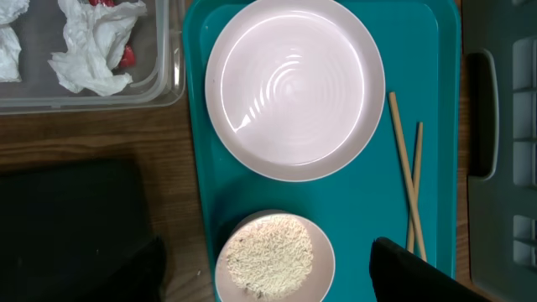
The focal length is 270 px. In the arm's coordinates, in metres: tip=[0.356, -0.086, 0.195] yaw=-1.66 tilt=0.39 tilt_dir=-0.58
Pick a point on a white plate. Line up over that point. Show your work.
White plate: at (295, 75)
Spot straight below the gripper: (232, 162)
Gap right in the image: about 0.066 m
Gap up in the image: about 0.092 m
Image right, in the arm's axes = (cos(yaw), sin(yaw)) = (cos(-1.66), sin(-1.66)) = (-0.089, -0.996)
Image up, in the arm's axes = (-sin(yaw), cos(yaw)) = (0.996, -0.089)
Move = gap right * image right + gap up * image up = 0.066 * (-0.089, -0.996) + 0.092 * (0.996, -0.089) = (0.086, -0.074) m
Goal = tip + move = (0.356, -0.086) + (0.086, -0.074) = (0.442, -0.160) m
Distance to move = sqrt(0.086^2 + (-0.074)^2) = 0.113 m
Lined up already (within 0.02 m)? 0.113 >= 0.02, so no
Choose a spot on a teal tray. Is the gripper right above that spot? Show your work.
Teal tray: at (353, 201)
Spot straight below the gripper: (232, 162)
Gap right in the image: about 0.144 m
Gap up in the image: about -0.049 m
Image right, in the arm's axes = (cos(yaw), sin(yaw)) = (cos(-1.66), sin(-1.66)) = (-0.089, -0.996)
Image up, in the arm's axes = (-sin(yaw), cos(yaw)) = (0.996, -0.089)
Move = gap right * image right + gap up * image up = 0.144 * (-0.089, -0.996) + (-0.049) * (0.996, -0.089) = (-0.062, -0.139) m
Goal = tip + move = (0.356, -0.086) + (-0.062, -0.139) = (0.294, -0.225) m
Distance to move = sqrt((-0.062)^2 + (-0.139)^2) = 0.152 m
Lined up (within 0.02 m)? 0.152 >= 0.02, so no
